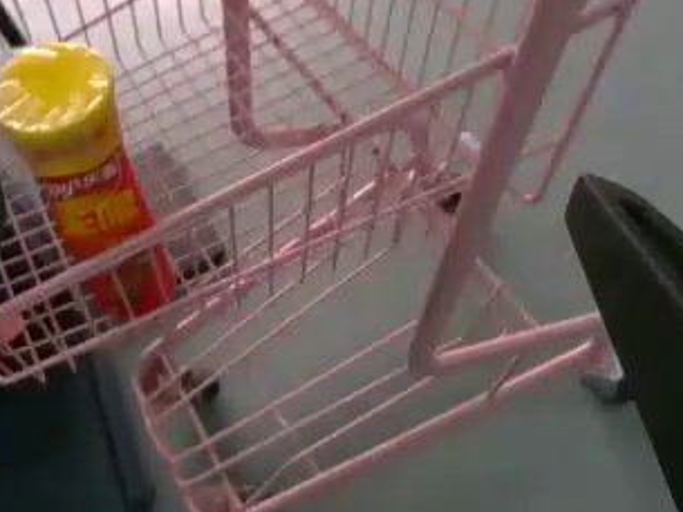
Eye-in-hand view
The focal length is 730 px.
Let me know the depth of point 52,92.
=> The camera is 37.9 cm from point 52,92.
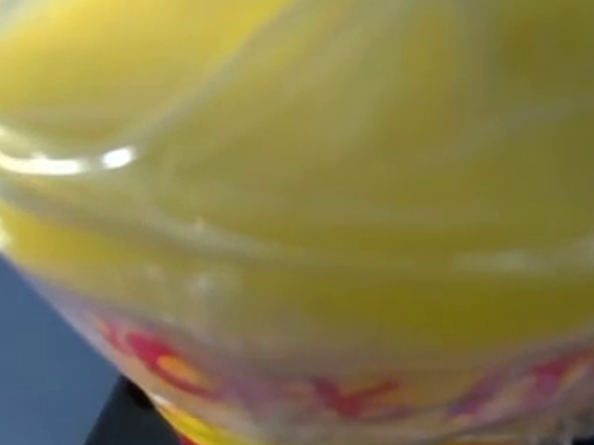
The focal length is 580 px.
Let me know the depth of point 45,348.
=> The camera is 23.8 cm from point 45,348.
